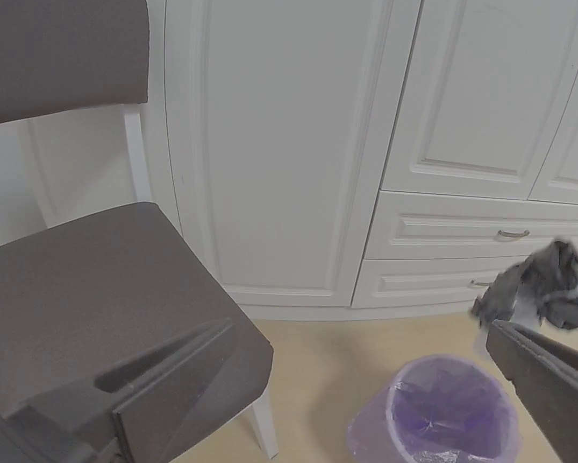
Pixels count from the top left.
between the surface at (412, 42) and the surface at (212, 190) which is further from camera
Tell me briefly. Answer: It would be the surface at (212, 190).
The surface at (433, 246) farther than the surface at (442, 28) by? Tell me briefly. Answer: Looks like 11.0 inches.
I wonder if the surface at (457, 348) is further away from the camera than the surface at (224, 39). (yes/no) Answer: Yes.
